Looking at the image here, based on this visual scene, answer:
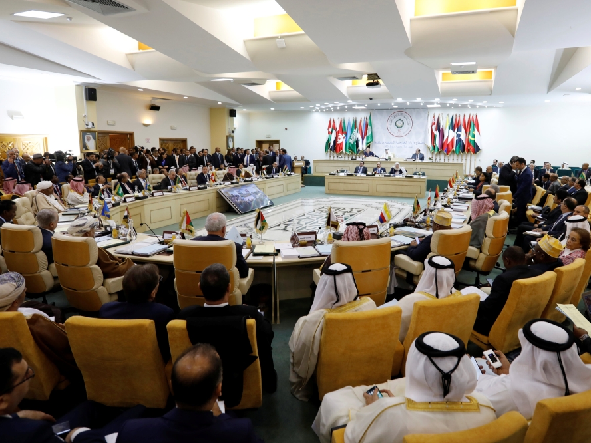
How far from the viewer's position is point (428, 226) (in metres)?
5.22

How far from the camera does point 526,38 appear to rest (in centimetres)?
625

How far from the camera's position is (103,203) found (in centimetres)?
546

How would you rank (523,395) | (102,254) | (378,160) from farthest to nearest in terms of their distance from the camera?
(378,160)
(102,254)
(523,395)

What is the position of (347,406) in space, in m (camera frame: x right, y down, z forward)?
(0.25, 0.87, 1.84)

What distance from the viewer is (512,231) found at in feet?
25.3

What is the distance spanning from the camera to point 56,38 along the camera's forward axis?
7.78 metres

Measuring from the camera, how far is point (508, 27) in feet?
20.8

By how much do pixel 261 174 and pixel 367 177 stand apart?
12.0 ft

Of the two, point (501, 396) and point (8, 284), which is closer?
point (501, 396)

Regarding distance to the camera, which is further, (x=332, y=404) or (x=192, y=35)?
(x=192, y=35)

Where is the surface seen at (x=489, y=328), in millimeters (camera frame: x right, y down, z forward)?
(1427, 785, 2849)

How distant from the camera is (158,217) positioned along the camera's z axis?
8037 millimetres

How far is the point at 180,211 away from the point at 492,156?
1431 centimetres

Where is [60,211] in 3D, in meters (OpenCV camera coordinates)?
(-3.56, -0.15, 6.03)

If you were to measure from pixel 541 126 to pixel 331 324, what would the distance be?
1795 cm

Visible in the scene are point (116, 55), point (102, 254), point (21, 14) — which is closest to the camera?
point (102, 254)

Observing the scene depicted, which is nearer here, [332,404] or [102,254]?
[332,404]

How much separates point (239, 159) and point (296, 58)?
24.8 ft

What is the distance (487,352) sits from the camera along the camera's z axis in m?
2.25

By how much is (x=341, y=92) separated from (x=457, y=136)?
260 inches

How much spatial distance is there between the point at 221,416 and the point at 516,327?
2.18 metres

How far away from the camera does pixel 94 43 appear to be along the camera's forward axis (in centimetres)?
873
